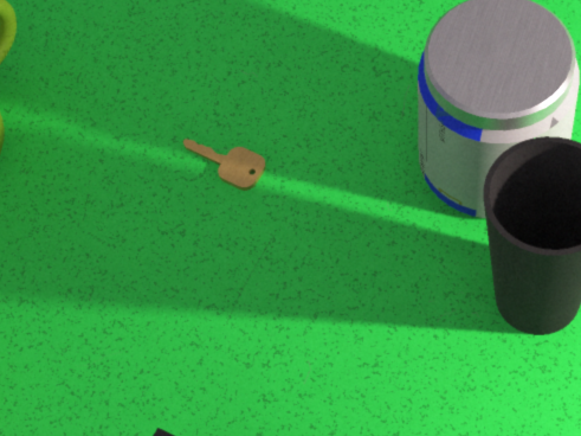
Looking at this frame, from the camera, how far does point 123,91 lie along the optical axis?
0.92 meters

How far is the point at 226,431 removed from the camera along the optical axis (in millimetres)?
815

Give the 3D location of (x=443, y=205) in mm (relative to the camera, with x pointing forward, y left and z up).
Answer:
(870, -85, 7)

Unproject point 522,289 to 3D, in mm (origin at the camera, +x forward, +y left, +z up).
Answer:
(775, -116, -36)

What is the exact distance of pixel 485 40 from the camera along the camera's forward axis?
79.5 centimetres

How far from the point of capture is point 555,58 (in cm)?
78.7

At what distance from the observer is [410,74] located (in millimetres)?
915

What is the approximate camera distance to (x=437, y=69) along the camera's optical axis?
0.79 metres

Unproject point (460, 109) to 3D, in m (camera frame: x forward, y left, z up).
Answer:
(0.779, -0.085, 0.054)

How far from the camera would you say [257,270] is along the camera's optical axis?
33.84 inches

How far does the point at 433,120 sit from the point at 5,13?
261 millimetres

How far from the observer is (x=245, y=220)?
2.871 feet

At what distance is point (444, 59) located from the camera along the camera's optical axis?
79.1 centimetres
